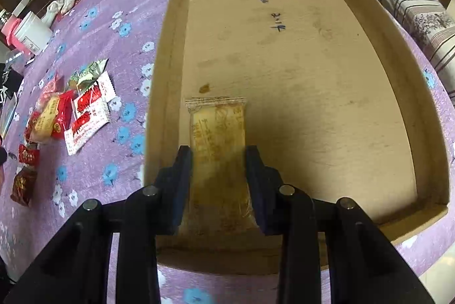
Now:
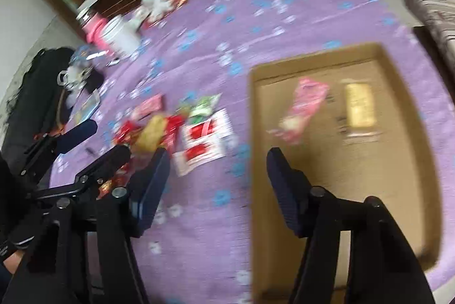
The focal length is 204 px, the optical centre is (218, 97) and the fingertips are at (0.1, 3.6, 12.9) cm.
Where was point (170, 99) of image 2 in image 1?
[66, 78]
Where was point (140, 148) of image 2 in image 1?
[37, 134]
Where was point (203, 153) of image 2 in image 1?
[85, 123]
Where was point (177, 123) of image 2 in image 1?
[67, 99]
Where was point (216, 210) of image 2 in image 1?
[107, 190]
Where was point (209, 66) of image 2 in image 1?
[103, 34]
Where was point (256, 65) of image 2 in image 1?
[146, 20]
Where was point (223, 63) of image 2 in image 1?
[114, 27]
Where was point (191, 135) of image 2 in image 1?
[79, 108]
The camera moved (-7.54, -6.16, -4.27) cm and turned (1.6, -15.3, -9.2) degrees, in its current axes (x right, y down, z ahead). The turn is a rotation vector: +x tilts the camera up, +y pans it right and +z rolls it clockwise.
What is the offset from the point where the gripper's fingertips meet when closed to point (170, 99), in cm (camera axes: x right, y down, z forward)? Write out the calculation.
In image 1: (66, 78)
Lens distortion: too large to triangulate
Depth ≈ 37.6 cm
Right of the camera ≈ -9.0 cm
Down from the camera ≈ 0.3 cm
From the fingertips = (right, down, depth) - fingertips = (-9.0, 0.3, 37.6) - (0.1, 3.6, 12.9) = (-9.1, -3.3, 24.7) cm
Between the fingers? no
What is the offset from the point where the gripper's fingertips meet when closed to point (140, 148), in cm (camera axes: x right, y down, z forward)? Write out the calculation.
In image 1: (37, 134)
Lens distortion: too large to triangulate
Depth ≈ 30.6 cm
Right of the camera ≈ -12.5 cm
Down from the camera ≈ 8.1 cm
From the fingertips = (right, down, depth) - fingertips = (-12.5, 8.1, 30.6) - (0.1, 3.6, 12.9) = (-12.6, 4.5, 17.7) cm
Between the fingers? no
